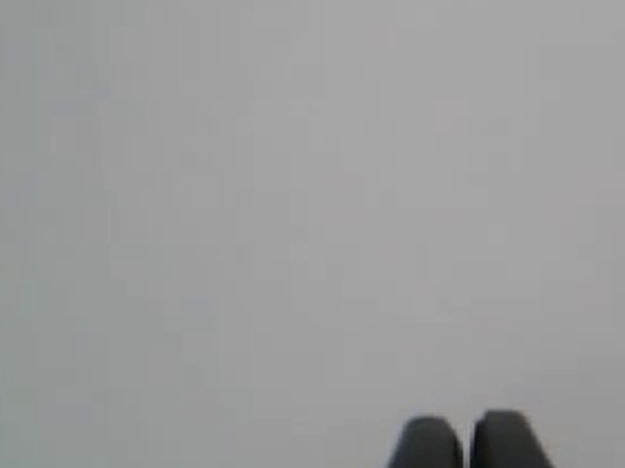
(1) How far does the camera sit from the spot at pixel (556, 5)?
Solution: approx. 346mm
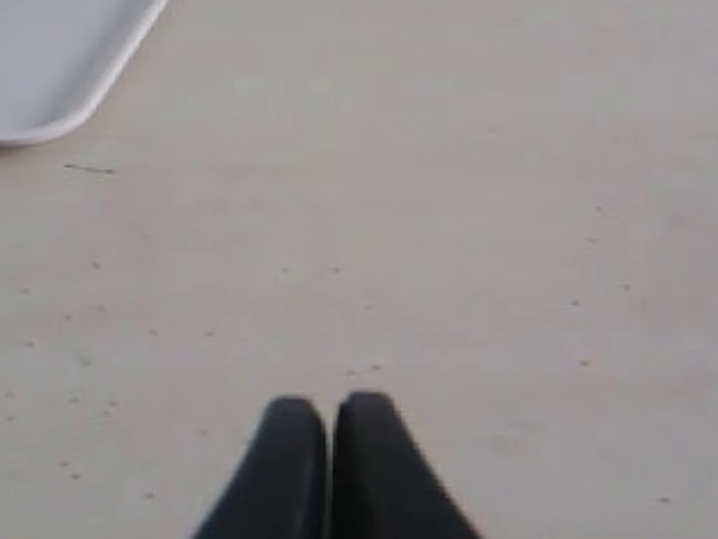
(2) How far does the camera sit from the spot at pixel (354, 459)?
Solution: approx. 105mm
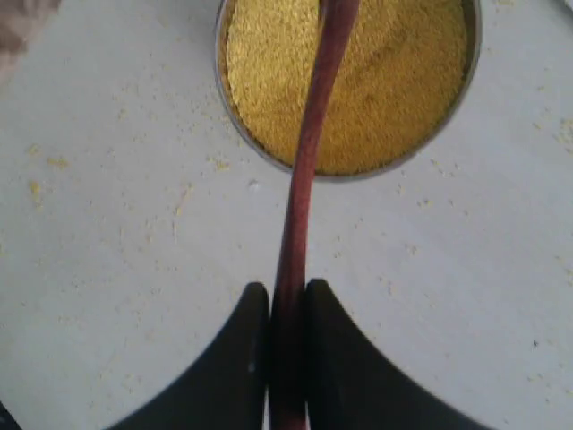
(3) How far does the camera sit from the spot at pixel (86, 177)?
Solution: approx. 357mm
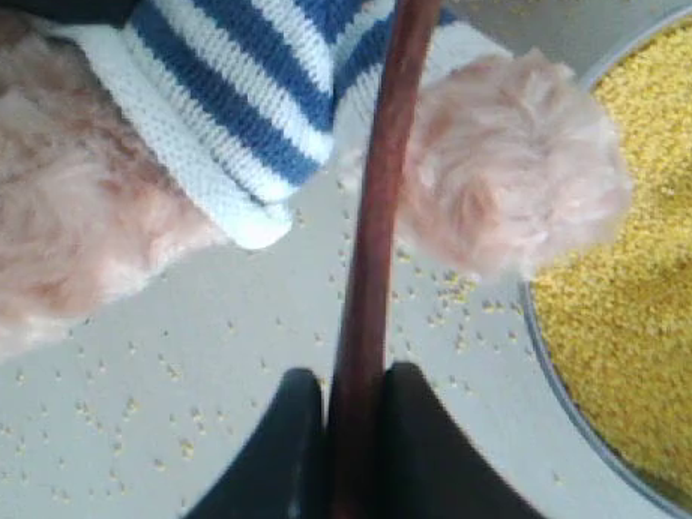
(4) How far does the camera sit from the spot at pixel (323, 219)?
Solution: approx. 262mm
